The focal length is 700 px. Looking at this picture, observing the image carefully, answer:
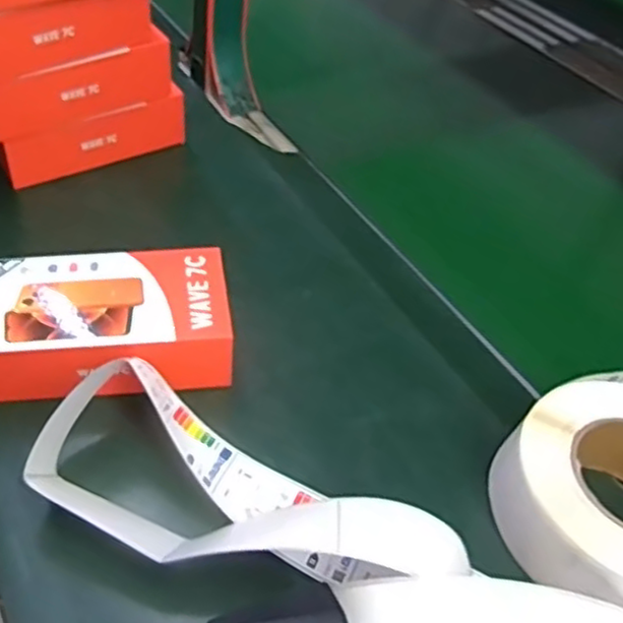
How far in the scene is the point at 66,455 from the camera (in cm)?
45.8

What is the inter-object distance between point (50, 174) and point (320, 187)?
0.263m

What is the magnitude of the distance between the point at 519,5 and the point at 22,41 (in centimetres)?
75.0

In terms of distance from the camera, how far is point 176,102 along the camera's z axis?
0.673 metres

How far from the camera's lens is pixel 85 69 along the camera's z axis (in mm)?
598

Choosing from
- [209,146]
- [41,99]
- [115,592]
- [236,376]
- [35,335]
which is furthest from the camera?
[209,146]

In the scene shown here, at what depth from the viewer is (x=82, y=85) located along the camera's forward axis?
1.985 feet

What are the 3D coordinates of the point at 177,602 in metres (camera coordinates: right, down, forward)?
(-0.083, 0.178, 0.422)

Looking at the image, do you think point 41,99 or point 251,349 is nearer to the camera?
point 251,349

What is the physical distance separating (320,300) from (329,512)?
0.720 ft

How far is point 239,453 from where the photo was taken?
0.474 m

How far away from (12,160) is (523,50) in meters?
0.670

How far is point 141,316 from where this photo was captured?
1.548ft

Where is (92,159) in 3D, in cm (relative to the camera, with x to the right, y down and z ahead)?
(-21.5, -15.0, 66.2)

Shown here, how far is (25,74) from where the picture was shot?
565 mm

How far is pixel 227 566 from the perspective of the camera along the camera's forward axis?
443 mm

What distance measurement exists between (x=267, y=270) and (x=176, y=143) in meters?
0.194

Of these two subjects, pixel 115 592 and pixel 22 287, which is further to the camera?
pixel 22 287

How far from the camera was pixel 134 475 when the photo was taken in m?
0.467

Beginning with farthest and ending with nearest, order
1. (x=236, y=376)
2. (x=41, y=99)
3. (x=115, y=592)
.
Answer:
(x=41, y=99), (x=236, y=376), (x=115, y=592)

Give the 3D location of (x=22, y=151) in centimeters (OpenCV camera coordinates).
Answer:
(-26.9, -14.9, 61.7)

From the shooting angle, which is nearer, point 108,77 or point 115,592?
point 115,592

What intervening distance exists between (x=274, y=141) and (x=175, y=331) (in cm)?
33.1
